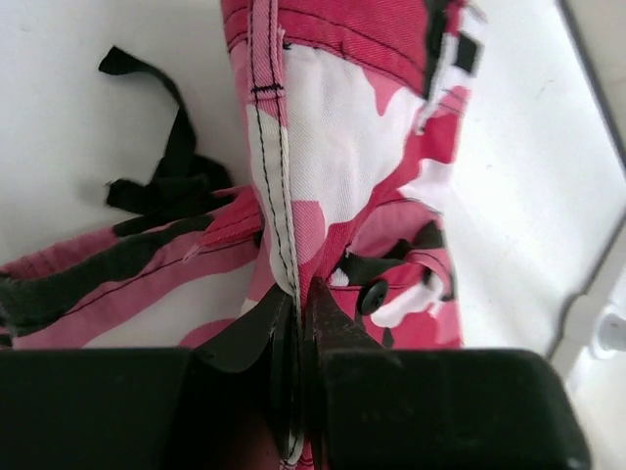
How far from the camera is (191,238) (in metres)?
0.188

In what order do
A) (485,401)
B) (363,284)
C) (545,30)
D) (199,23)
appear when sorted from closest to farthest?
(485,401), (363,284), (199,23), (545,30)

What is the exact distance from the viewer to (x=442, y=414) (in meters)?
0.030

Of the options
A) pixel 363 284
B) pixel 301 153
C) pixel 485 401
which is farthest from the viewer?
pixel 363 284

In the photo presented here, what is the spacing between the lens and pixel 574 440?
2.9 cm

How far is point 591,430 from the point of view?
0.406 meters

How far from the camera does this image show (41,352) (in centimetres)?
3.4

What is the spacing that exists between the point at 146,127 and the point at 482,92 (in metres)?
0.253

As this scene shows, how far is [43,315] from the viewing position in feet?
0.503

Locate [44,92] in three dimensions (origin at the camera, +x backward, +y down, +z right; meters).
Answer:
(-0.181, -0.071, -0.129)

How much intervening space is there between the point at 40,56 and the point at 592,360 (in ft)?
1.553

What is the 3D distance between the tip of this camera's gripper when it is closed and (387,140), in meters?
0.067

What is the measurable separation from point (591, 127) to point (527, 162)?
10.3cm

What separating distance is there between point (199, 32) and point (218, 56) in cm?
1.5

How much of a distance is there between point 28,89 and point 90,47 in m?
0.035

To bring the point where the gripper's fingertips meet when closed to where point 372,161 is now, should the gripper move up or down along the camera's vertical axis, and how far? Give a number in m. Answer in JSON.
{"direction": "up", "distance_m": 0.047}

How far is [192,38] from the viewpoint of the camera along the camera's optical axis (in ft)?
0.680

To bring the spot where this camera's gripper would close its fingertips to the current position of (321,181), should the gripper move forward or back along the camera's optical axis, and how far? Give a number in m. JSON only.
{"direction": "back", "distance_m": 0.022}

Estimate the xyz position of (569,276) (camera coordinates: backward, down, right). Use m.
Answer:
(-0.371, 0.035, 0.249)

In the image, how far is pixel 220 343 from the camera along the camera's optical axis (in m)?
0.081

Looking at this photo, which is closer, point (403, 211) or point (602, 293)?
point (403, 211)

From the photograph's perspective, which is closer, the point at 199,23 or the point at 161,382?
the point at 161,382

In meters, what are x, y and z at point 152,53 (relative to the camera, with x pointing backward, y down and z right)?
(-0.199, -0.098, -0.086)

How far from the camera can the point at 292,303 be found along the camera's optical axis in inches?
4.62

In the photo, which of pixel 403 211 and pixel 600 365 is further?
pixel 600 365

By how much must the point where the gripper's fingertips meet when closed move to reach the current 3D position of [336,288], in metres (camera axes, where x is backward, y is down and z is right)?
(-0.015, 0.004, 0.015)

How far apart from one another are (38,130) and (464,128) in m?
0.276
